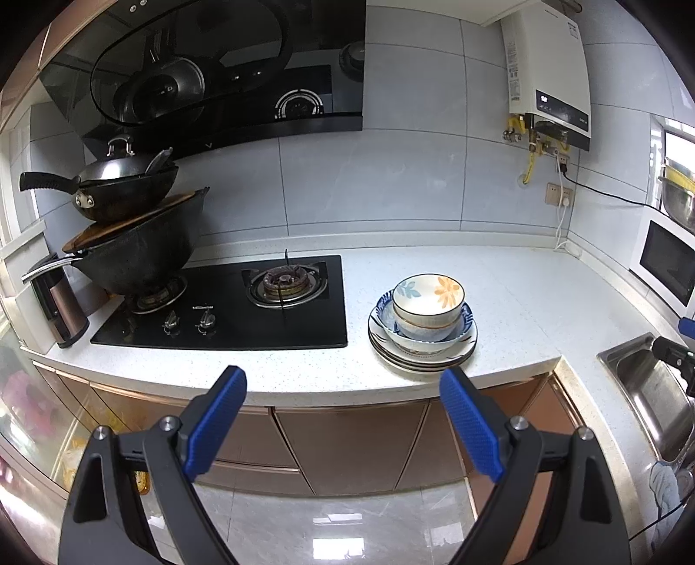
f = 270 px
What depth does the camera see pixel x=193, y=451 at?
Options: 3 cm | 6 cm
6 cm
What depth does the camera see pixel x=118, y=260 at?
Options: 42 cm | 91 cm | 19 cm | 9 cm
42 cm
What depth does the camera see pixel x=296, y=483 at?
Options: 33 cm | 70 cm
70 cm
What depth does the camera see pixel x=362, y=218 at?
Options: 85 cm | 122 cm
85 cm
